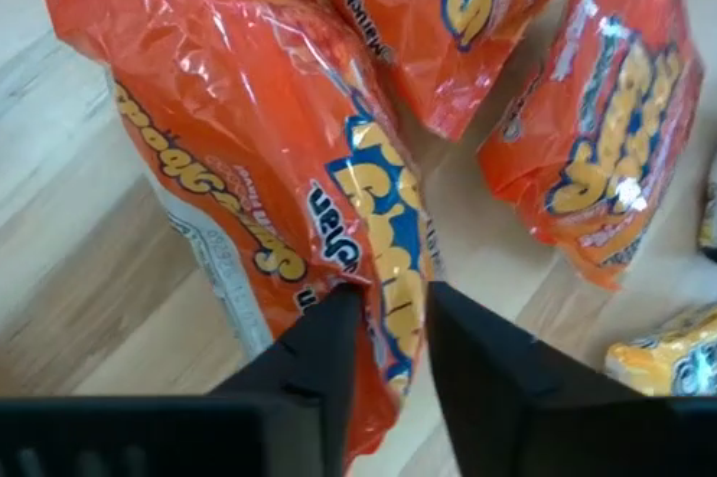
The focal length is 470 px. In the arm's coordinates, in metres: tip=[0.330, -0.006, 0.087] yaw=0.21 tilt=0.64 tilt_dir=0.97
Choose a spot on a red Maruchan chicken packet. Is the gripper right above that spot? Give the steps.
Red Maruchan chicken packet: pixel (583, 146)
Going straight down, the gripper lands at: (389, 303)
Gap right in the image ≈ 0.095 m
Gap up in the image ≈ 0.051 m
Image right, in the arm's axes = (cos(yaw), sin(yaw)) = (cos(0.21), sin(0.21)) = (0.978, 0.208)
Image up, in the arm's axes = (-sin(yaw), cos(yaw)) = (-0.208, 0.978)
Move = gap right × image right + gap up × image up = 0.095 × (0.978, 0.208) + 0.051 × (-0.208, 0.978) = (0.082, 0.070) m
Goal = tip + move = (0.330, -0.006) + (0.082, 0.070) = (0.412, 0.064) m
Distance to move = √(0.082² + 0.070²) = 0.108 m
Lined up (within 0.02 m)? 0.108 ≥ 0.02, so no
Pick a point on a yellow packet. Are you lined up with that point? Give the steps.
Yellow packet: pixel (711, 355)
Going straight down, the gripper lands at: (389, 303)
Gap right in the image ≈ 0.223 m
Gap up in the image ≈ -0.039 m
Image right, in the arm's axes = (cos(yaw), sin(yaw)) = (cos(0.21), sin(0.21)) = (0.978, 0.208)
Image up, in the arm's axes = (-sin(yaw), cos(yaw)) = (-0.208, 0.978)
Move = gap right × image right + gap up × image up = 0.223 × (0.978, 0.208) + (-0.039) × (-0.208, 0.978) = (0.226, 0.008) m
Goal = tip + move = (0.330, -0.006) + (0.226, 0.008) = (0.556, 0.002) m
Distance to move = √(0.226² + 0.008²) = 0.226 m
Lined up (within 0.02 m)? 0.226 ≥ 0.02, so no
